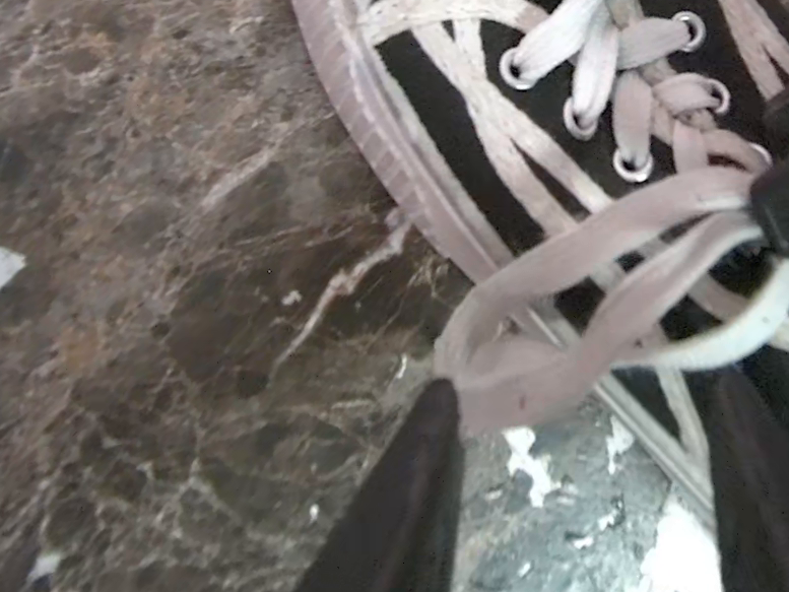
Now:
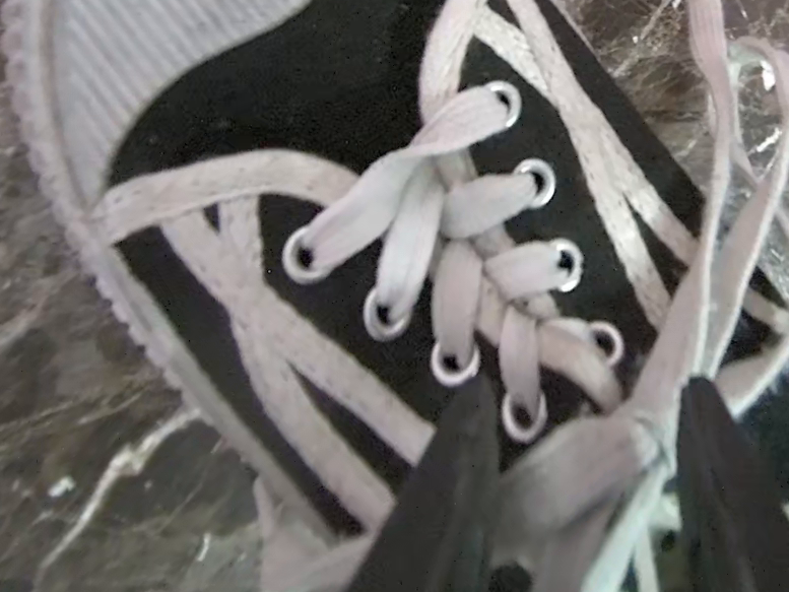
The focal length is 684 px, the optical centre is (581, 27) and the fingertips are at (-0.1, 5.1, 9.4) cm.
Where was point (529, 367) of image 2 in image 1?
[700, 156]
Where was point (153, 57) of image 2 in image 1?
out of view
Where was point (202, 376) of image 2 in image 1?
[437, 155]
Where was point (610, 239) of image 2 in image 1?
[752, 78]
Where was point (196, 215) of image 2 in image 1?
[437, 26]
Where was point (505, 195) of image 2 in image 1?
[668, 32]
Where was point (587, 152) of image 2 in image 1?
[730, 9]
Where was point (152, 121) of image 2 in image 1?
out of view
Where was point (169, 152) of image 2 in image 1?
out of view
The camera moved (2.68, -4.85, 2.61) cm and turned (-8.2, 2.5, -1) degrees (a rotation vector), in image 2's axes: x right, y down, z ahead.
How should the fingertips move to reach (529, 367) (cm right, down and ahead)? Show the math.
In image 1: (700, 156)
Lens distortion: small
Without the rotation = (700, 156) rotated by (8.2, -2.5, 1) degrees = (666, 58)
Shift in y = 58 - 367 = -309 px
Pixels from centre = 58 - 27 = 31 px
Depth = (focal length · move down - pixels from centre · move ahead) / shift = (684 · (-4.85) - 31 · 2.61) / (-309) = (-3317.4 - 80.91) / (-309) = -3398.31 / (-309) = 11.0 cm
Right of the camera ≈ -0.8 cm
Down from the camera ≈ 5.1 cm
From the fingertips = (right, down, depth) - fingertips = (-0.8, 5.1, 11.0) - (-0.1, 5.1, 9.4) = (-0.7, 0.0, 1.6) cm
Is that point where the fingertips would close? maybe
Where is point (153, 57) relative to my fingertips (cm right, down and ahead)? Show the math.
In image 1: out of view, so can't triangulate
Depth ≈ 10.9 cm
Right of the camera = (x - centre x) · depth / focal length = (153 - 581) · 10.9 / 684 = -6.8 cm
Down from the camera = (y - centre y) · depth / focal length = (57 - 27) · 10.9 / 684 = 0.5 cm
From the fingertips = (right, down, depth) - fingertips = (-6.8, 0.5, 10.9) - (-0.1, 5.1, 9.4) = (-6.7, -4.6, 1.5) cm
Is that point where the fingertips would close? no
